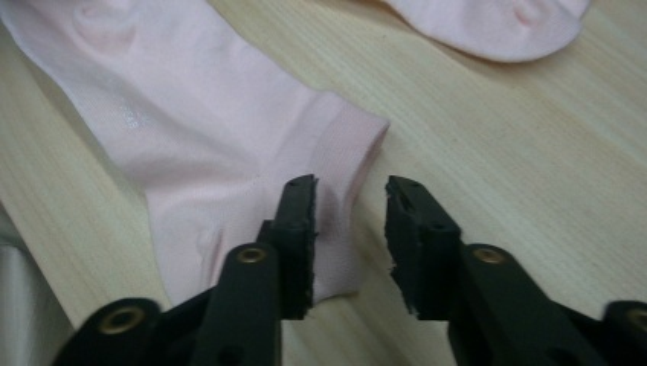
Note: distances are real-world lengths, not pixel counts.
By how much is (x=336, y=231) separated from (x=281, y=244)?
0.094 feet

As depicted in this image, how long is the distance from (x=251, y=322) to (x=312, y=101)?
0.268 feet

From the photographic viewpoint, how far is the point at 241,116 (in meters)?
0.117

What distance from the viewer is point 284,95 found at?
0.119 meters

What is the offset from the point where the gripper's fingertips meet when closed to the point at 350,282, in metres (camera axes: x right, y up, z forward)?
(0.000, -0.027, 0.000)

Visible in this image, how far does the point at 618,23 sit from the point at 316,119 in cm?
13.6

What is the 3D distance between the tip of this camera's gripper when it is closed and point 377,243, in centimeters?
1.8

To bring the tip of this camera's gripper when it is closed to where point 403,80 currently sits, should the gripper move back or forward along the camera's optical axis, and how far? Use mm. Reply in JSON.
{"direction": "forward", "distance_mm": 24}

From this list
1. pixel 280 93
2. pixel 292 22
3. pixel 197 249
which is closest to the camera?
pixel 197 249

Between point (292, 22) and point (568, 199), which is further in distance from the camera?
point (292, 22)

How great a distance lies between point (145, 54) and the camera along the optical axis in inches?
5.57

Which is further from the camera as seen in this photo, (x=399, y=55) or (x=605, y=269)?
(x=399, y=55)

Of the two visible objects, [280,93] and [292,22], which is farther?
[292,22]

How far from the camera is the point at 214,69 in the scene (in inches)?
5.01

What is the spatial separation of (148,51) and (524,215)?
0.537 feet

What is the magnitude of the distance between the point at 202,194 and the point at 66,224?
64mm

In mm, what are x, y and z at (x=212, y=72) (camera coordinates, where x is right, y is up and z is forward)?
(-42, 42, 126)

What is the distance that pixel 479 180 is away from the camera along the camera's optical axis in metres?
0.122

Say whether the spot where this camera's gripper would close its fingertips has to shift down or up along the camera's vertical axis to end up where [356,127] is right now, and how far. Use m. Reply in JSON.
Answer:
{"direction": "up", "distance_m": 0.024}

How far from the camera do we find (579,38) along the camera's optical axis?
0.137 metres

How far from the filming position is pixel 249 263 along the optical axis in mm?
65

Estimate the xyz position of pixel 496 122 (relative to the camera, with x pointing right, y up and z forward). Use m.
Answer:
(0.067, 0.023, 0.128)

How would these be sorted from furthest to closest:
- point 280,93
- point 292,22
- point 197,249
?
point 292,22 → point 280,93 → point 197,249

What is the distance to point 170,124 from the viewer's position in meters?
0.111

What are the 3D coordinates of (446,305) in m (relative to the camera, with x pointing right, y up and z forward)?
(0.027, -0.027, 0.074)

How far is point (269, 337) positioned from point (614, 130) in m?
0.147

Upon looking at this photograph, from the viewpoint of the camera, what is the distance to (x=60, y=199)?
5.10 inches
